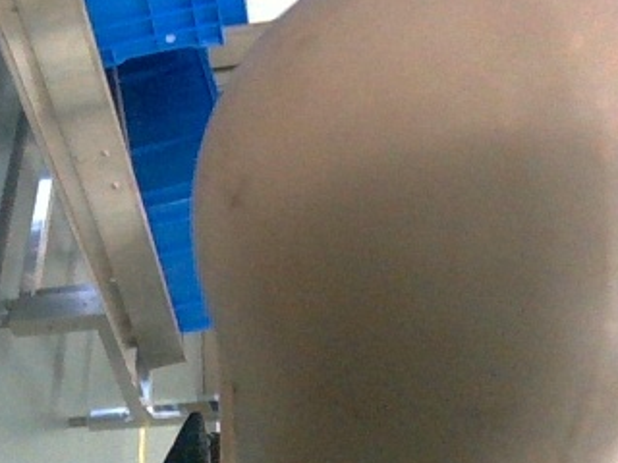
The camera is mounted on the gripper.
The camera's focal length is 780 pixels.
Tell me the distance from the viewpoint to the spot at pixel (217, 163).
Depth: 62 millimetres.
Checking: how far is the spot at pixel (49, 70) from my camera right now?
Approximately 839 millimetres.
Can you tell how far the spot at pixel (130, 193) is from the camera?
Somewhere near 1007 millimetres.
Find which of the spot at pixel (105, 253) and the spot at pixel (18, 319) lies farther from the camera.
The spot at pixel (18, 319) is the more distant one.
